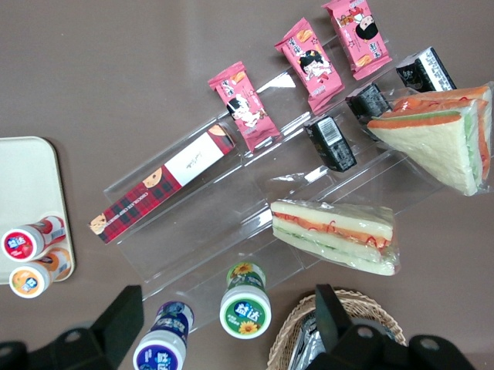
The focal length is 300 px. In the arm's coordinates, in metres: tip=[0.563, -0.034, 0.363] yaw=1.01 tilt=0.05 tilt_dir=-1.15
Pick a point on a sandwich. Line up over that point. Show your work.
Sandwich: pixel (352, 235)
Going straight down, the gripper lands at: (251, 180)
Offset right in the picture ≈ 0.106 m
Offset up in the picture ≈ -0.022 m
Picture right, in the arm's axes = (cos(yaw), sin(yaw)) = (cos(1.01), sin(1.01)) = (0.532, 0.847)
Picture up, in the arm's axes = (-sin(yaw), cos(yaw)) = (-0.847, 0.532)
Move = offset right * picture right + offset up * picture up = 0.106 * (0.532, 0.847) + (-0.022) * (-0.847, 0.532) = (0.075, 0.078) m
Target = tip + move = (0.563, -0.034) + (0.075, 0.078) = (0.638, 0.044) m
Distance to move = sqrt(0.075^2 + 0.078^2) = 0.108 m
Lined up before moving (within 0.02 m)? 0.108 >= 0.02, so no
